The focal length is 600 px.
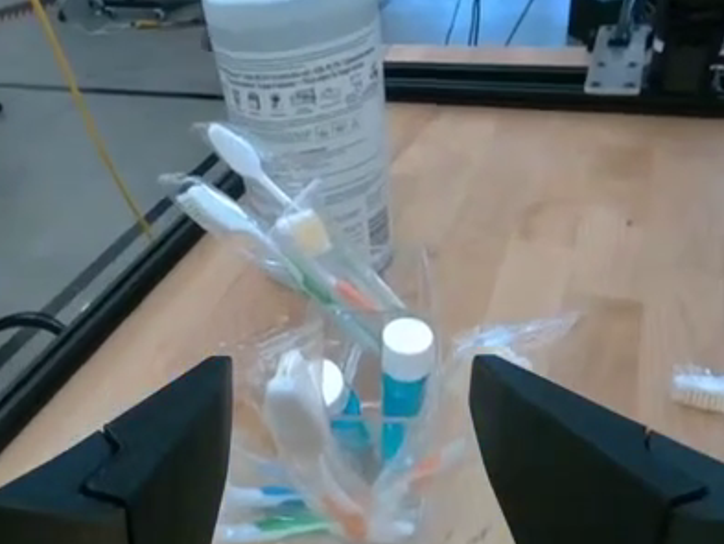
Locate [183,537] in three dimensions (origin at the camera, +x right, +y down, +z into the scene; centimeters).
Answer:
(-2.3, 3.5, 7.5)

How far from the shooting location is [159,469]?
0.065 meters

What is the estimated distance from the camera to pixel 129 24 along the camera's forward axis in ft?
13.391

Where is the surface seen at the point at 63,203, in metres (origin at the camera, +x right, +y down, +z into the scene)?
(-1.205, -0.275, 2.283)

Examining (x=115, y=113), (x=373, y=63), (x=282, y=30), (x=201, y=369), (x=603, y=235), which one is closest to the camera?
(x=201, y=369)

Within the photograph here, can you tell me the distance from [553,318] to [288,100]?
22.1 centimetres

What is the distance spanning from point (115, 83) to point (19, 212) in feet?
4.270

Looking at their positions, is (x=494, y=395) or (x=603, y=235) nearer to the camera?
(x=494, y=395)

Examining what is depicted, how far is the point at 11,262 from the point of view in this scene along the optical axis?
1.987 m

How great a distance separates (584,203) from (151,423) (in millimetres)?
480

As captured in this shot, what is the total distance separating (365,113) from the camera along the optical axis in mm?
378

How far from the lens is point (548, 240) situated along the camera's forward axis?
18.52 inches

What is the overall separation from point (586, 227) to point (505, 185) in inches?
3.33

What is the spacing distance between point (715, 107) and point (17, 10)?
5119 mm

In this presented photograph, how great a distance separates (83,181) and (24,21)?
2.924m

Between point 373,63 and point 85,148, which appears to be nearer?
point 373,63

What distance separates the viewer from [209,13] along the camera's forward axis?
338mm

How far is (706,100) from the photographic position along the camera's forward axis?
1.908ft

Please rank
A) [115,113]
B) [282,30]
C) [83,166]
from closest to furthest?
1. [282,30]
2. [83,166]
3. [115,113]

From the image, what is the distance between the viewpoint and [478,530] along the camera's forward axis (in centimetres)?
29.9

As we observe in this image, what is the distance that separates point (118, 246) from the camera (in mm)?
2017

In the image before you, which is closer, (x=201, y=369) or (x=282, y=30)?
(x=201, y=369)

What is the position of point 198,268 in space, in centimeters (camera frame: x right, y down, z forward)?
(-13.6, -0.3, 48.1)
